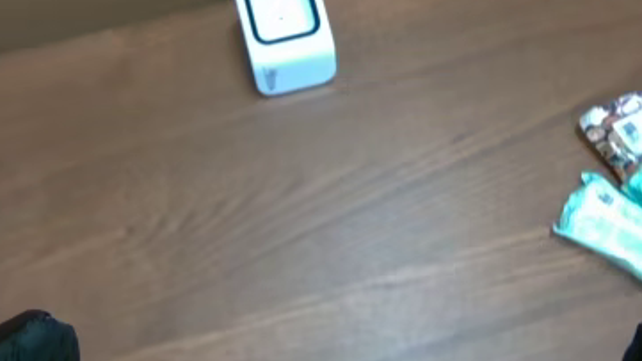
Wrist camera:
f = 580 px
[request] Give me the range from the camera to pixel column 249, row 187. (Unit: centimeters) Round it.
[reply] About 60 cm.
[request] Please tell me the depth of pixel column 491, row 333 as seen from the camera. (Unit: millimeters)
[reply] About 542 mm.
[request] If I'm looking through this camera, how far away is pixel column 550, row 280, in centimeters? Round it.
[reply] About 56 cm.
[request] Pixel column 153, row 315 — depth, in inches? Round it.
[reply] About 22 in.
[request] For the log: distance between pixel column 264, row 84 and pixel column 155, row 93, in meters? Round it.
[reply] About 0.13 m.
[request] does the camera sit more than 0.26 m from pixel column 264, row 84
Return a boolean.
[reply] True
